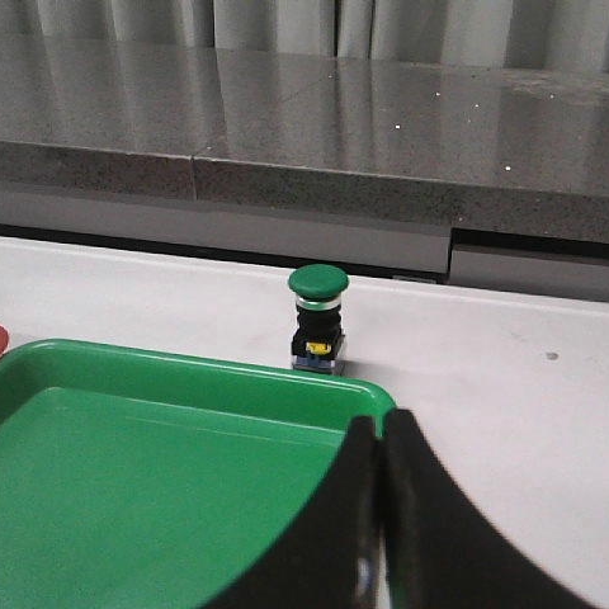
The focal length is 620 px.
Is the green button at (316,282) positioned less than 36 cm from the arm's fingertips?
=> yes
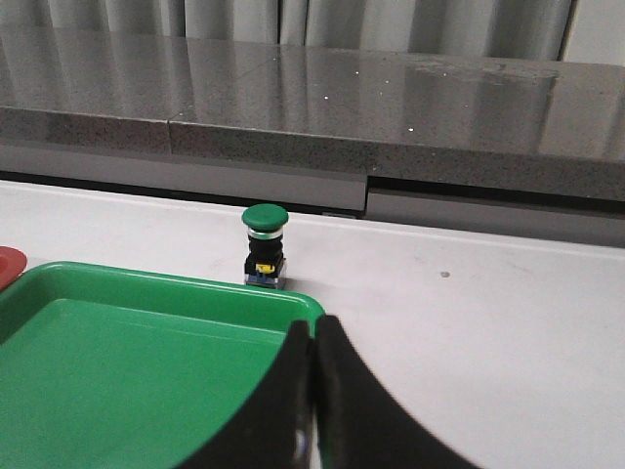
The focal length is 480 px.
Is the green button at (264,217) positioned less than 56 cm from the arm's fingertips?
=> yes
